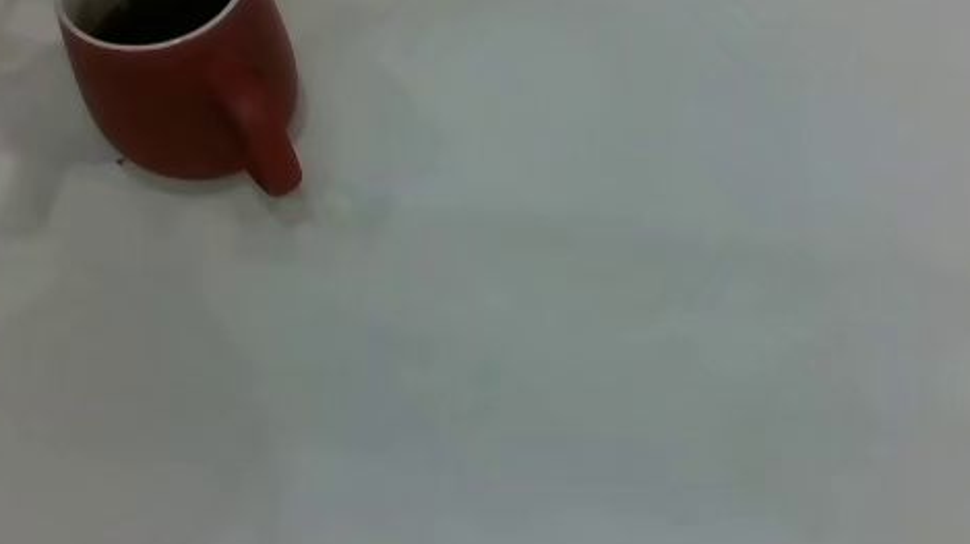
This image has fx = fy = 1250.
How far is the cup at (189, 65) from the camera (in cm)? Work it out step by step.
Actual size: about 9.5 cm
Opposite edges: (85, 105), (286, 29)
Apparent size = sqrt((286 - 85)^2 + (105 - 29)^2) = 215 px
Distance from the camera = focal length * actual size / apparent size = 1250 * 9.5 / 215 = 55.2 cm
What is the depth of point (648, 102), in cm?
61.0
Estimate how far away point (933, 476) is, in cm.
51.0
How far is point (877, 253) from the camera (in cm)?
56.4
